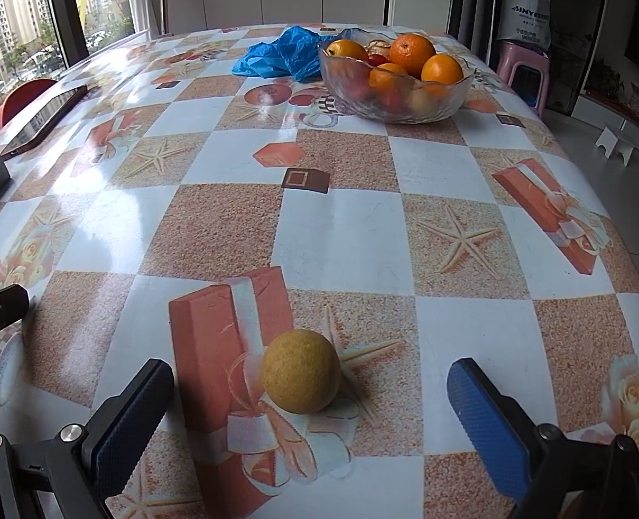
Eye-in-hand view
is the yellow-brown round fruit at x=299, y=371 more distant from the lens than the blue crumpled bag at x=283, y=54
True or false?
False.
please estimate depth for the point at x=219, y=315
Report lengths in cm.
12.7 cm.
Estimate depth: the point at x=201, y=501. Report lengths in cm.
8.1 cm.
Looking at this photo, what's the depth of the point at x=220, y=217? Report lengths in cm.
16.1 cm.
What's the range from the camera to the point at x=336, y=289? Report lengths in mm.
136 mm.
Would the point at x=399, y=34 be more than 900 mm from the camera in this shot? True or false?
False.
